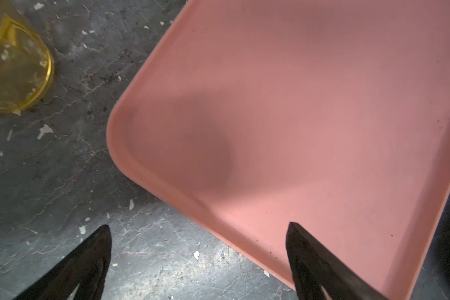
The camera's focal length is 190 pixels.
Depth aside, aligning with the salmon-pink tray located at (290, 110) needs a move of 82mm to the right and 28mm up.
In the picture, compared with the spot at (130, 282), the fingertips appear higher.
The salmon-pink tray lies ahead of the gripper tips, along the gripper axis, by 94mm.
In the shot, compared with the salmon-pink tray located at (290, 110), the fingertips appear lower.
